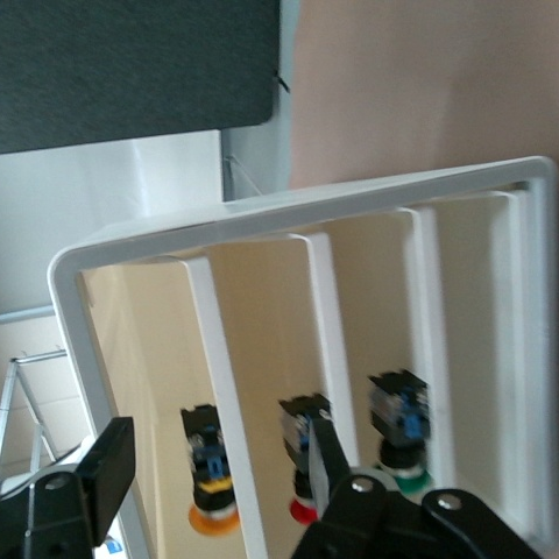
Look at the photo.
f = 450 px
Which way and how far, on each of its three axes, should the hand travel to reach the button at x=210, y=514? Reply in plain English.
You'd move 1 centimetre to the left, 10 centimetres down and 12 centimetres forward.
